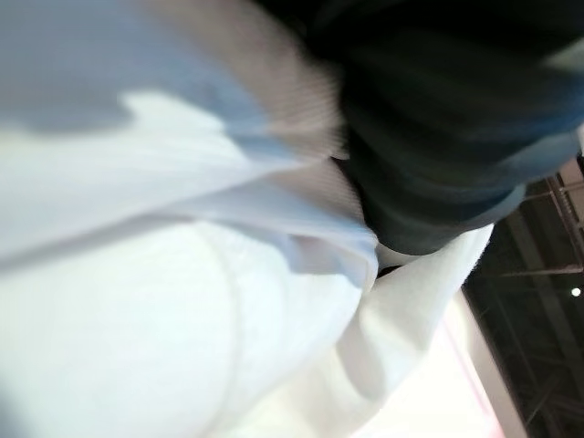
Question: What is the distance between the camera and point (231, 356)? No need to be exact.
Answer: 7 centimeters

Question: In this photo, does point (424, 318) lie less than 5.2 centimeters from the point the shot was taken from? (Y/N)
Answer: N

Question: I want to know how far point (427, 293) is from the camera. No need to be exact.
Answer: 9 centimeters

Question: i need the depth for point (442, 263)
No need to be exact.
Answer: 9 centimeters

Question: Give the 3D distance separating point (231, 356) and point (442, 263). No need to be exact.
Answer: 7 centimeters

